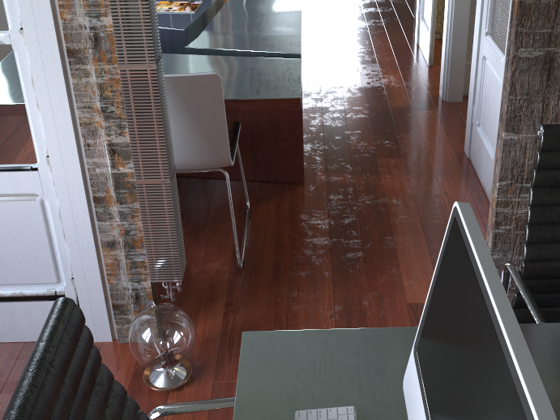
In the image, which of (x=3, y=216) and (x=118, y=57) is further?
(x=3, y=216)

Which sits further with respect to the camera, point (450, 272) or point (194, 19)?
point (194, 19)

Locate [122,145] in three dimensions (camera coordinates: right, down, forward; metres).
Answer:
(-0.50, -0.21, 2.32)

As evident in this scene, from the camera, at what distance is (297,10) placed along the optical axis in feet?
13.5

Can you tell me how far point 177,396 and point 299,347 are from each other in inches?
40.8

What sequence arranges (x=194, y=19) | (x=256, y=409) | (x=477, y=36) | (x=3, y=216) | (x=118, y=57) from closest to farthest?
(x=256, y=409), (x=118, y=57), (x=3, y=216), (x=477, y=36), (x=194, y=19)

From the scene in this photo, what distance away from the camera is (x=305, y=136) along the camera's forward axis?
4.17m

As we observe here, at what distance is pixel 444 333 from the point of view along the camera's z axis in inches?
45.6

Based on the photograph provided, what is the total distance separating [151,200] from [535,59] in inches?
50.8

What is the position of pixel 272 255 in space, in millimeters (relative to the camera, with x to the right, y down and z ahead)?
(-30, 194, 3180)

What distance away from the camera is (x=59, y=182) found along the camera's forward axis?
241 cm

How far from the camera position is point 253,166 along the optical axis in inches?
146

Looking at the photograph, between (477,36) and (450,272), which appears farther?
(477,36)

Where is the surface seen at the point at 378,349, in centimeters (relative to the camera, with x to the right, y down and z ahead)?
(22, 30, 159)

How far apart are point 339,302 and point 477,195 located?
42.4 inches

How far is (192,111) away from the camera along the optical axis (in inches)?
105

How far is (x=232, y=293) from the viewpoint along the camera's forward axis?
2.96m

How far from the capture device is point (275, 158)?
3649 mm

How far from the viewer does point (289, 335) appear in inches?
64.5

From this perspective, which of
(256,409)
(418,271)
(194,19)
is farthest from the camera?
(194,19)

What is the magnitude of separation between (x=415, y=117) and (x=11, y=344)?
2618mm

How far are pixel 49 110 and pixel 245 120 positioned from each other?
1.42 m

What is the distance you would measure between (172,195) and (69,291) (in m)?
0.58
